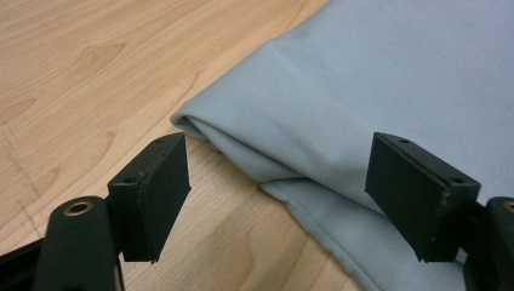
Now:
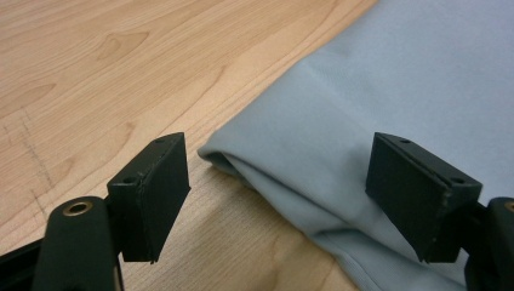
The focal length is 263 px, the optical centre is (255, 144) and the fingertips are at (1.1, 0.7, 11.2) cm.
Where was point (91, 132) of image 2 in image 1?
[73, 143]
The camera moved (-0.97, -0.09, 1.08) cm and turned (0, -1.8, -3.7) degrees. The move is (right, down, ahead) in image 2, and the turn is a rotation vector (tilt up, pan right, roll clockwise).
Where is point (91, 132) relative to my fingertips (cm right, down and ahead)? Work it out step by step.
In image 1: (73, 143)
Lens distortion: small
Without the rotation = (73, 143) rotated by (0, 1.8, 3.7) degrees = (85, 132)
Shift in x = 85 - 91 = -6 px, too small to triangulate
Depth by eye ≈ 14.0 cm
Right of the camera = (x - centre x) × depth / focal length = (91 - 255) × 14.0 / 263 = -8.7 cm
Down from the camera = (y - centre y) × depth / focal length = (132 - 144) × 14.0 / 263 = -0.6 cm
Offset = (right, down, depth) - fingertips = (-8.7, -0.6, 14.0) - (1.1, 0.7, 11.2) = (-9.8, -1.3, 2.8) cm
Would closing now pinch that exact spot? no
